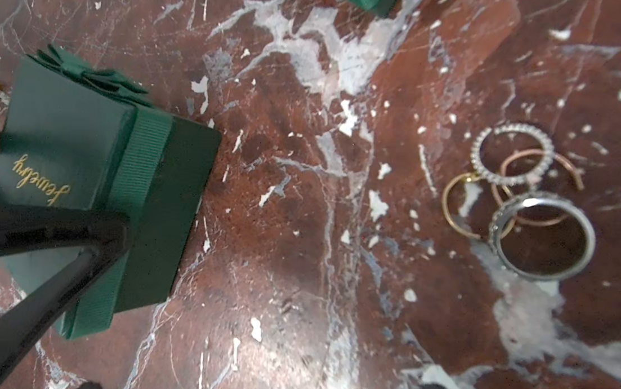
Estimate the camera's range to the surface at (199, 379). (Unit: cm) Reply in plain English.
From the viewpoint of this photo, the surface at (199, 379) is 16.6 cm away.
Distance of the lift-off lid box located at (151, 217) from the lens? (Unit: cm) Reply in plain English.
The distance from the camera to the lift-off lid box located at (151, 217) is 14.7 cm.
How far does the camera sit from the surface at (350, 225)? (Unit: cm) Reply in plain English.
From the viewpoint of this photo, the surface at (350, 225) is 14.2 cm away.
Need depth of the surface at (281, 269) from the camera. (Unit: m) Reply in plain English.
In camera coordinates, the surface at (281, 269) has a depth of 0.152 m.
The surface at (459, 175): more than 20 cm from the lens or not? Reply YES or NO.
NO
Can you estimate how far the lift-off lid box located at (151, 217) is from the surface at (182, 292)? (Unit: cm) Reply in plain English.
The segment joining the surface at (182, 292) and the lift-off lid box located at (151, 217) has a length of 4.3 cm.
